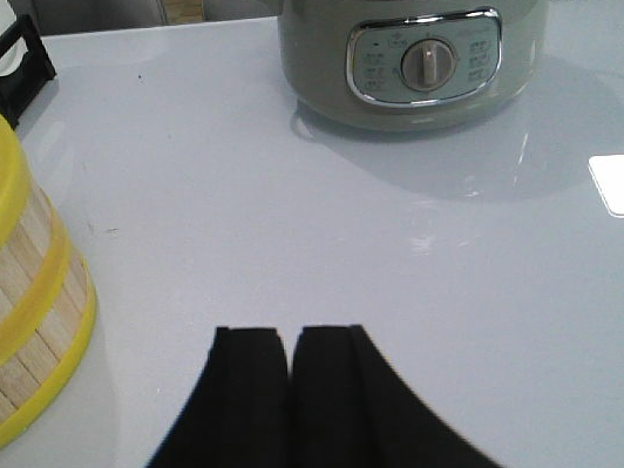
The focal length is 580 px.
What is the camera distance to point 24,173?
329mm

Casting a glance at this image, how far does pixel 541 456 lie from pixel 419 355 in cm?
8.4

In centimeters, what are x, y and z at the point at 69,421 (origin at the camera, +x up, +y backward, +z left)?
(-11.6, -35.6, 14.9)

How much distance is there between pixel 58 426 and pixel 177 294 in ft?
0.376

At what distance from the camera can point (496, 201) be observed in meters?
0.460

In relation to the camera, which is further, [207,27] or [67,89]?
[207,27]

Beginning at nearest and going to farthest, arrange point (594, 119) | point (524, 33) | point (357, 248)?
point (357, 248) → point (524, 33) → point (594, 119)

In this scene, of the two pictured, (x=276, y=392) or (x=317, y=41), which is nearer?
(x=276, y=392)

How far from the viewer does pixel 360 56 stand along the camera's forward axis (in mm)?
458

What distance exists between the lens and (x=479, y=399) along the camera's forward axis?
343 mm

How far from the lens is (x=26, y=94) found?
63.8cm

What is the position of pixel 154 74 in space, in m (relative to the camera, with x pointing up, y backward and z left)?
(0.188, -0.669, 0.186)

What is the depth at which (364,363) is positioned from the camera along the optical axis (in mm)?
103

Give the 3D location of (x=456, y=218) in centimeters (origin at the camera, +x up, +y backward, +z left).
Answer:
(1.2, -45.0, -11.1)

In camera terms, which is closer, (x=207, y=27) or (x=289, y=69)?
(x=289, y=69)

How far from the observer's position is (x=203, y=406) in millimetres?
89

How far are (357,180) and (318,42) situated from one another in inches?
4.68

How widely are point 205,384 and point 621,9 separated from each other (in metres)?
0.729

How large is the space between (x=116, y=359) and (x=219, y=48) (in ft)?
1.454

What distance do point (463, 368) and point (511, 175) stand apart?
19.2cm

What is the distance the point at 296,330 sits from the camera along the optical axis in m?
0.389

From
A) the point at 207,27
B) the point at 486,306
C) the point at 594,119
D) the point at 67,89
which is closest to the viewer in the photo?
the point at 486,306

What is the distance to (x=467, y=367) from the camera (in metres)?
0.357
